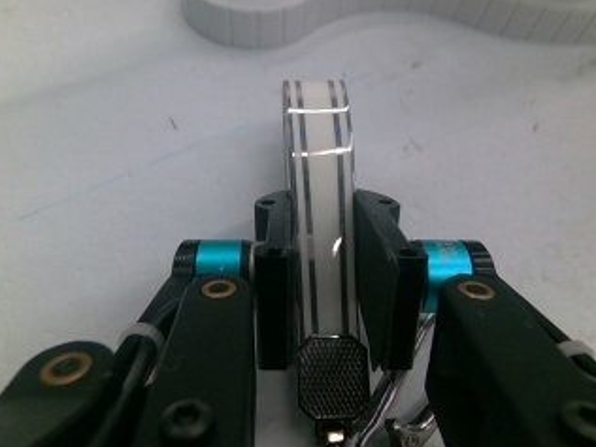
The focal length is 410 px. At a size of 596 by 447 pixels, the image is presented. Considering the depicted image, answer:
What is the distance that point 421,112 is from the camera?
0.145 meters

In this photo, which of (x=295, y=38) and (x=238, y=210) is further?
(x=295, y=38)

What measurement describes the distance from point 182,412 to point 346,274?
0.051m

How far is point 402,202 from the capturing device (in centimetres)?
12.5

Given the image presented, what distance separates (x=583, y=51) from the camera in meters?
0.169

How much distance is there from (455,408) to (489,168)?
0.091 metres

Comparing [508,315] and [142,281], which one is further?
[142,281]

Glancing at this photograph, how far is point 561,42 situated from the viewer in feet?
0.552

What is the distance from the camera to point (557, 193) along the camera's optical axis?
0.433 ft

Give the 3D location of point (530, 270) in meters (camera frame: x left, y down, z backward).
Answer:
(-0.066, 0.013, -0.118)

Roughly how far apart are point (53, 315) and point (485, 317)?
9.8cm

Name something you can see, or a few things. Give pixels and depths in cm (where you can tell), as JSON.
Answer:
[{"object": "metal ring", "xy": [391, 425]}, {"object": "white counter", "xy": [29, 138], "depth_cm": 12.7}]

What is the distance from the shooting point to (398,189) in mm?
128

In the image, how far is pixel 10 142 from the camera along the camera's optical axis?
4.94 inches

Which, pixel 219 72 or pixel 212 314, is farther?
pixel 219 72

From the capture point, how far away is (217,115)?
5.39 inches

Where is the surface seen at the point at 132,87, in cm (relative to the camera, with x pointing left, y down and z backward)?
(5.8, -4.8, -14.1)

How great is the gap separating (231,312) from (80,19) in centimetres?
15.1
